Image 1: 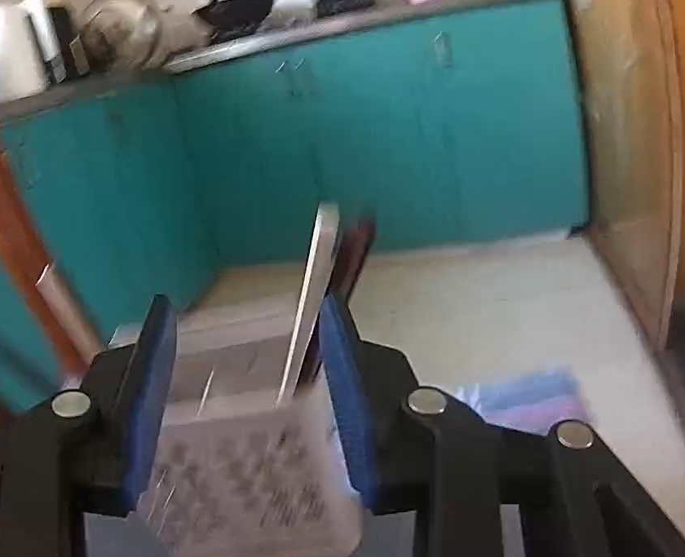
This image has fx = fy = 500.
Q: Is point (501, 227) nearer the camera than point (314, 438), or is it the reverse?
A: point (314, 438)
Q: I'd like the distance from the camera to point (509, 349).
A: 1.11 m
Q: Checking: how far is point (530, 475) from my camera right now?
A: 0.08 m
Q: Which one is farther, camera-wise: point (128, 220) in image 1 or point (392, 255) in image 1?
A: point (392, 255) in image 1
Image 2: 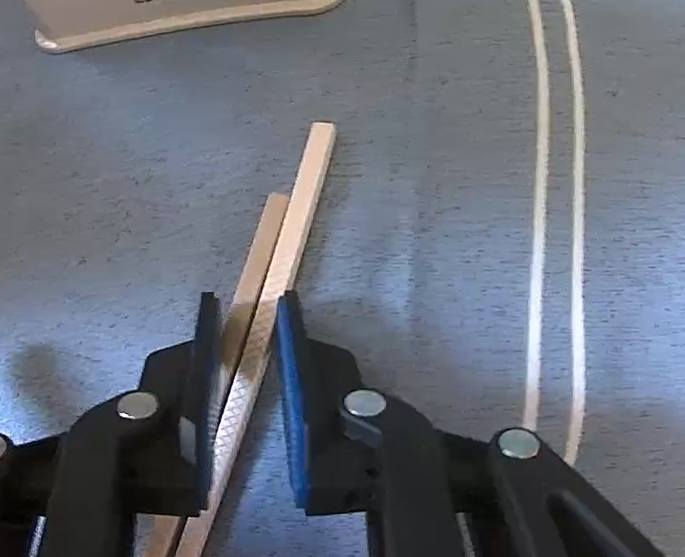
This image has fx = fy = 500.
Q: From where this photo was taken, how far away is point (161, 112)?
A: 0.15 m
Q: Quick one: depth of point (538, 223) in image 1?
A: 1.44 m
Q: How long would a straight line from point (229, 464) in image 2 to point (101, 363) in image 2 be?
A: 0.05 m
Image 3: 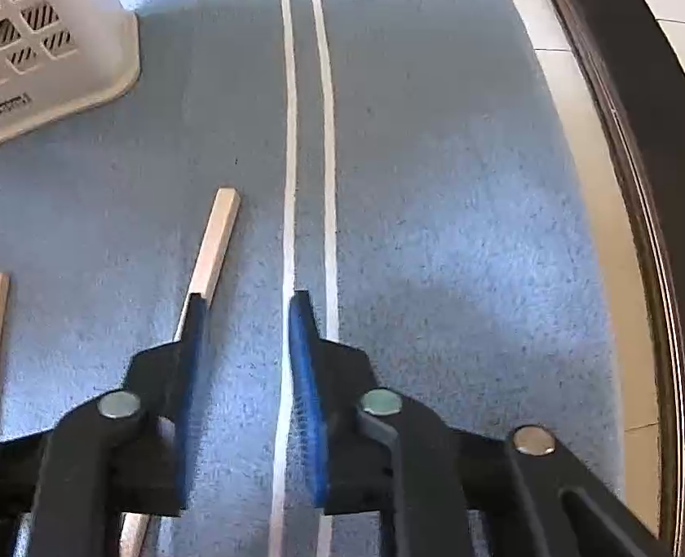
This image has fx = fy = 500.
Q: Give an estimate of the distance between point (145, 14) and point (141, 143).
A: 0.08 m
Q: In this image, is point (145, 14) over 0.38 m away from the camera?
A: no
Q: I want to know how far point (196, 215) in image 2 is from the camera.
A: 0.14 m
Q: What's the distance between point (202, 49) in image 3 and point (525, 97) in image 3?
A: 0.13 m
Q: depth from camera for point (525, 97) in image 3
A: 0.16 m
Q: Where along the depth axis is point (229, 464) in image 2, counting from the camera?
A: 0.12 m
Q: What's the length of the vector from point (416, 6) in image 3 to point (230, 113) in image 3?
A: 0.09 m
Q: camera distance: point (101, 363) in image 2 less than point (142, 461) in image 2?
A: no
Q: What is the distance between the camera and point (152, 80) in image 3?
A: 0.18 m
